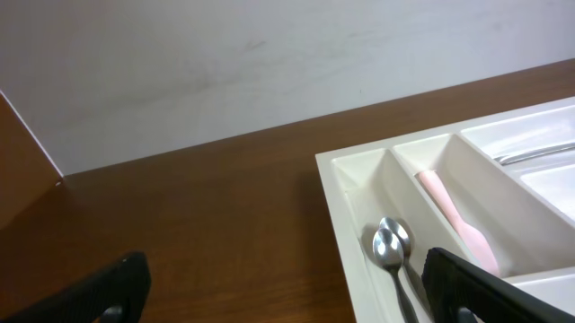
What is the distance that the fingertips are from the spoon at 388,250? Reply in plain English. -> The gap from the gripper tips to the spoon at 388,250 is around 20.6 centimetres.
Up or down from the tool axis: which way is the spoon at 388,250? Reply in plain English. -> For pointing at the spoon at 388,250, the required vertical shift in the gripper's own frame is down.
